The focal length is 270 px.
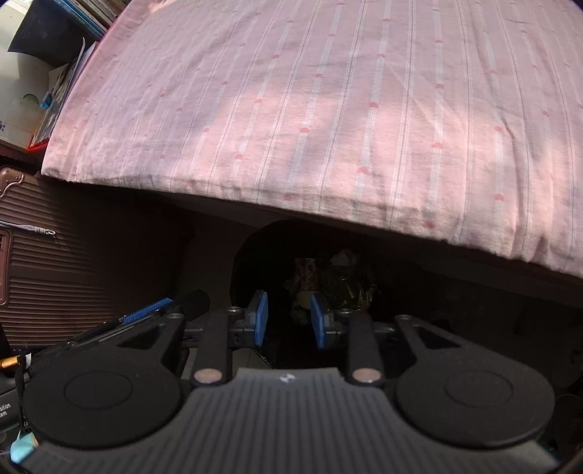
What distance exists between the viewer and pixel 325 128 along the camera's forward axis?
170 mm

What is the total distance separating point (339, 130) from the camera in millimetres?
166

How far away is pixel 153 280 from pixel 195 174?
0.836 metres

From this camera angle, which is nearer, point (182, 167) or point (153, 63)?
point (182, 167)

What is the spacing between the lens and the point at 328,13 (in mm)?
186

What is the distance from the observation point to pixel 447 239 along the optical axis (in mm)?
133

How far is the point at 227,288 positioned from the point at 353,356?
0.897 m

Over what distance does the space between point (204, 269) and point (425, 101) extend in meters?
0.939

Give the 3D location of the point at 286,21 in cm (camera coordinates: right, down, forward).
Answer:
(-0.2, -20.1, 20.1)

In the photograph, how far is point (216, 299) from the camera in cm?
92.9

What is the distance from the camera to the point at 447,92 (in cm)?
14.1

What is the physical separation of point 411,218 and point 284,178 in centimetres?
8.4

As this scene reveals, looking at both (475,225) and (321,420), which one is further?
(475,225)

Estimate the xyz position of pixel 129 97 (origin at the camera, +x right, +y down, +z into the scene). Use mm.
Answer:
(-210, -178, 280)

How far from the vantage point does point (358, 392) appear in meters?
0.050

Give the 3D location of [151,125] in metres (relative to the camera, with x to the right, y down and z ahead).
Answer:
(-0.144, -0.112, 0.243)

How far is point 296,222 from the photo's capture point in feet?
1.496

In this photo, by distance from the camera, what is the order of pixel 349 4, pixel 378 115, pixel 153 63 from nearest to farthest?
pixel 378 115
pixel 349 4
pixel 153 63

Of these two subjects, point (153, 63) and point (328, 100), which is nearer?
point (328, 100)

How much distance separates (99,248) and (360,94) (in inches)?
31.66

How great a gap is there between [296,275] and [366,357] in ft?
1.664

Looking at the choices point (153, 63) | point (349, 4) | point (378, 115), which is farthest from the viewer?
point (153, 63)

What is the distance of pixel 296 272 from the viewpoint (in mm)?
571
